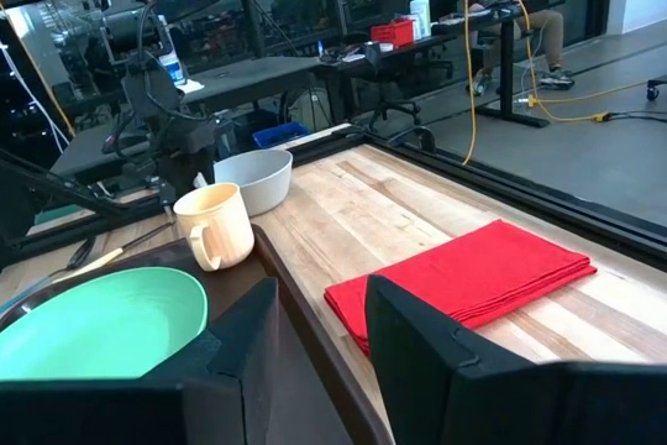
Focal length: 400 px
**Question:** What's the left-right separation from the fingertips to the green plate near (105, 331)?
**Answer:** left 21.3 cm

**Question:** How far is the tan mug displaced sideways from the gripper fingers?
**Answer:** left 9.1 cm

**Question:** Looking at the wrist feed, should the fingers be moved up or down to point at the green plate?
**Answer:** down

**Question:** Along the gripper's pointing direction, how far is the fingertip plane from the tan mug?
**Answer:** 35.1 cm

